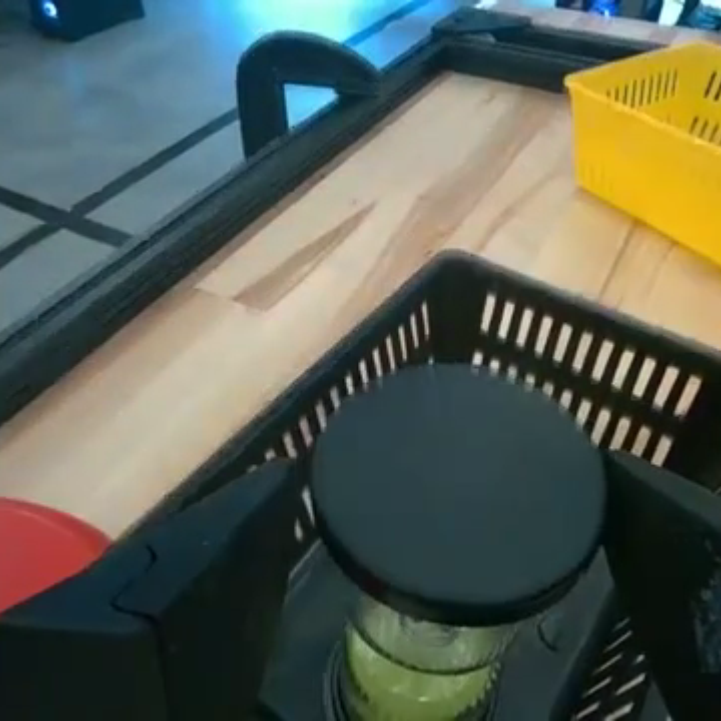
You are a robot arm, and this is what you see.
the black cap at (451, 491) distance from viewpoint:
9.6cm.
